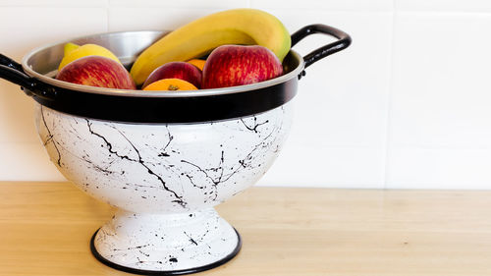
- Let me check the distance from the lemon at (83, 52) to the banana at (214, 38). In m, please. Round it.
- Around 0.14 m.
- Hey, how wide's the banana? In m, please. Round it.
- Around 0.03 m.
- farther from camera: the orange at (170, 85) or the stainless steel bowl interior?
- The stainless steel bowl interior.
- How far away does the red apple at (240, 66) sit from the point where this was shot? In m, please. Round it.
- Around 1.03 m.
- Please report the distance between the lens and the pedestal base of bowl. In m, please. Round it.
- Around 1.08 m.
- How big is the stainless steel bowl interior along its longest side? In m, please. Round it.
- Around 0.30 m.
